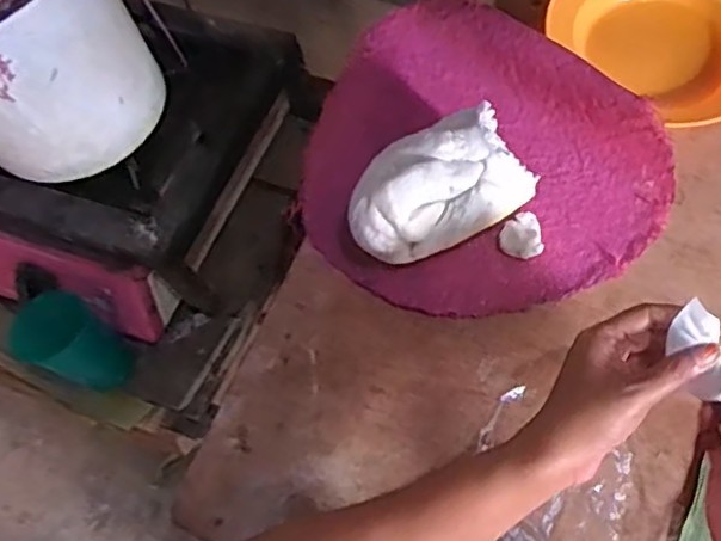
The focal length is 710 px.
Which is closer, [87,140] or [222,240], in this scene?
[87,140]

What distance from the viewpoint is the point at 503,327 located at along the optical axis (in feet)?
1.90

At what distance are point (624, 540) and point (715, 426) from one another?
0.12 m

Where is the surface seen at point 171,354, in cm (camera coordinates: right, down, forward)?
(-20.9, 9.6, 86.8)

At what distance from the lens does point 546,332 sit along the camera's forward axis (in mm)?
569

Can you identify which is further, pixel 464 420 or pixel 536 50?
pixel 536 50

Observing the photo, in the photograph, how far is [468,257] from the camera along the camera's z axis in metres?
0.60

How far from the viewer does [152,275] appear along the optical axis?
2.715 ft

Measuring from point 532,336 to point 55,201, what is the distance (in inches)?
20.75

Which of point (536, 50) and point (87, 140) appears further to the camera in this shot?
point (87, 140)

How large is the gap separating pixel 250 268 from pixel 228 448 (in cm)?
38.3

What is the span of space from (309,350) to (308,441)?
7.5 cm

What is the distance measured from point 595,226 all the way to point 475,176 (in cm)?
12.8

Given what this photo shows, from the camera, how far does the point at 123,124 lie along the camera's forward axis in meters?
0.78

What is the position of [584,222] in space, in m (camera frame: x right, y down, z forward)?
(0.200, -0.043, 0.608)

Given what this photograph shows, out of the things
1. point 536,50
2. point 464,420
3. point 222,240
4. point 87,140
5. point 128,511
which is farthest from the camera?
point 128,511

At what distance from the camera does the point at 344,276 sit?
2.047 feet

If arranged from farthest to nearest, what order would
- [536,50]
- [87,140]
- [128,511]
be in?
[128,511]
[87,140]
[536,50]

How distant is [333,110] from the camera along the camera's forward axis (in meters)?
0.74

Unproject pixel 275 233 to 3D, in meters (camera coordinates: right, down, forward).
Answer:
(-0.102, -0.047, 0.940)

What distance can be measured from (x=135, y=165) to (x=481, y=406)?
0.51 m

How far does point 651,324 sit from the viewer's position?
1.408ft

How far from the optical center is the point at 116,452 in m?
1.62
